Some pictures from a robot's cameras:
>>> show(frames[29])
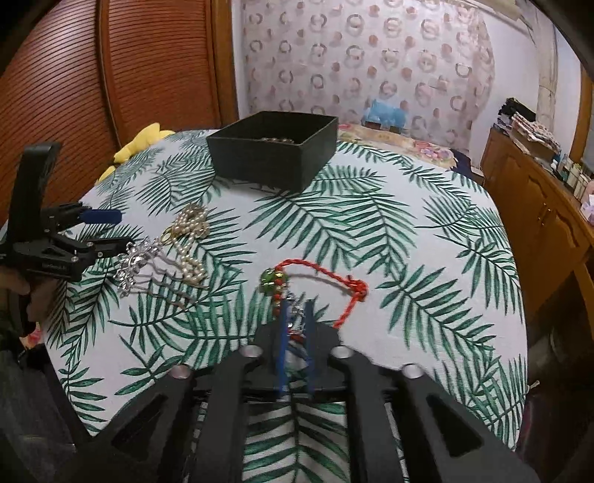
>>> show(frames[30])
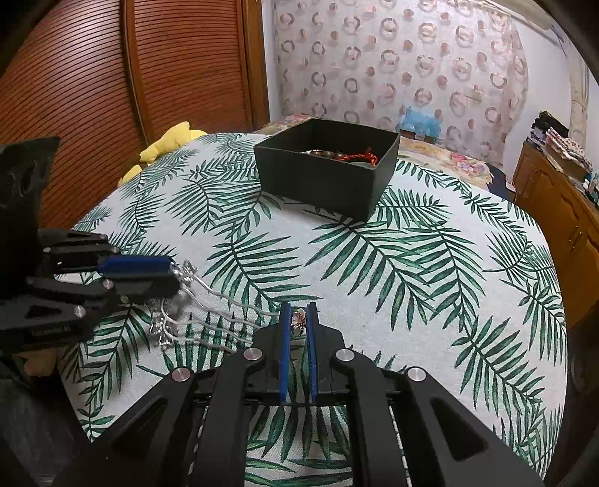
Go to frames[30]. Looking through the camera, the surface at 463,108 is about 1.230 m away.
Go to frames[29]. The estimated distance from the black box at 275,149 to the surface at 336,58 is 2.013 m.
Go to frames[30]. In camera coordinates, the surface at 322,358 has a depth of 0.080 m.
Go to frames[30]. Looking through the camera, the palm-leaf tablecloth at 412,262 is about 0.174 m away.
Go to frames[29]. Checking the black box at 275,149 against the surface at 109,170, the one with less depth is the black box at 275,149.
